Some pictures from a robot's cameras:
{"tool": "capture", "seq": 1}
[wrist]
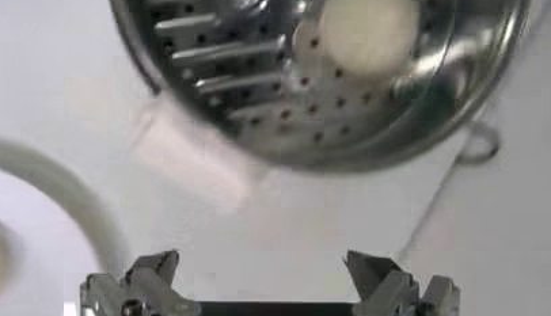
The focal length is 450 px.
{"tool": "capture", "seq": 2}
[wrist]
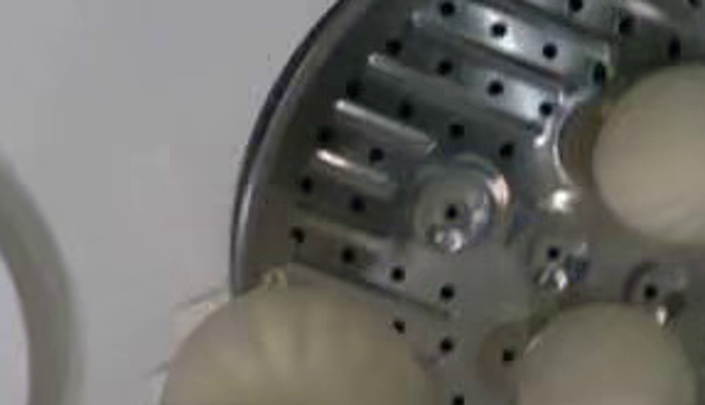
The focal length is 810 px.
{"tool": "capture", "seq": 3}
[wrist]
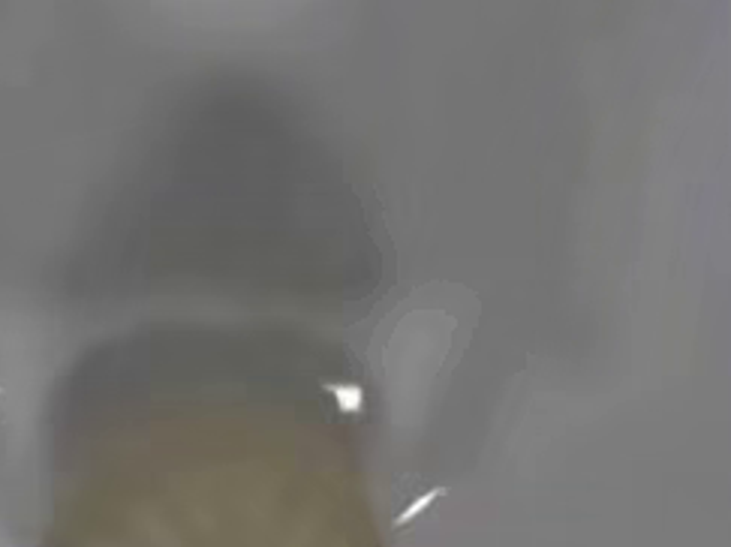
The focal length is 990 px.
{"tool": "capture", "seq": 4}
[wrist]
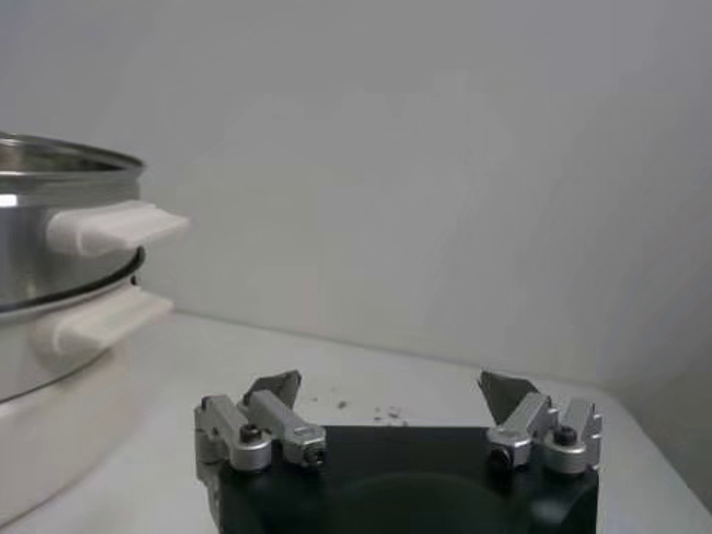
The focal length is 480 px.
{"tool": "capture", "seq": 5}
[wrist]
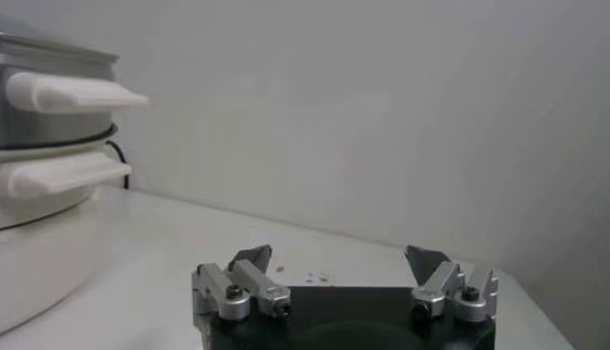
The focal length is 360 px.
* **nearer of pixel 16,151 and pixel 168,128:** pixel 16,151
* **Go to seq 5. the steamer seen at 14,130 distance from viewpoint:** 24 centimetres
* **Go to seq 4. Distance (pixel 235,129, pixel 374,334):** 31 centimetres
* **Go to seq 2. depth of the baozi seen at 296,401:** 22 centimetres
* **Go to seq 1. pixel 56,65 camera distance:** 43 centimetres
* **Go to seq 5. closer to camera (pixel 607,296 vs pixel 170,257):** pixel 170,257
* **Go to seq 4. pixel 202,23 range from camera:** 57 centimetres
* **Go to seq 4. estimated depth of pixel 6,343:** 26 centimetres
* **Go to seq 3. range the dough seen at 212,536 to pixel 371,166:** 9 centimetres
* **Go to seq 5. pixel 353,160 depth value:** 56 centimetres
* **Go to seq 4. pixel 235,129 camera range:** 59 centimetres
